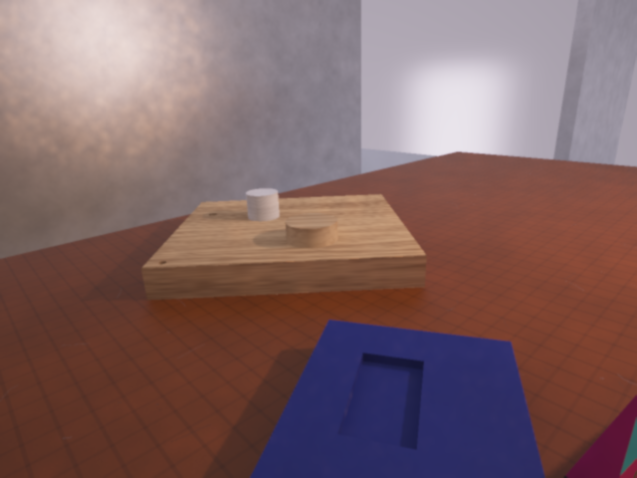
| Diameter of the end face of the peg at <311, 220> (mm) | 44 millimetres |
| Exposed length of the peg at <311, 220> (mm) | 17 millimetres |
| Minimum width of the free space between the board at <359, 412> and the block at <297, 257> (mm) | 73 millimetres |
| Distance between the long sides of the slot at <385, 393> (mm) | 31 millimetres |
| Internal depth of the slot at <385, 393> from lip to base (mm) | 5 millimetres |
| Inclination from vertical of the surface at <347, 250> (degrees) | 90° |
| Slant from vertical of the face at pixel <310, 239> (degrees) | 0° |
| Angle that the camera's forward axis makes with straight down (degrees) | 70° |
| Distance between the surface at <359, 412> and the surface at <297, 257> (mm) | 155 millimetres |
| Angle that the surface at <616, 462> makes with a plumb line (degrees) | 0° |
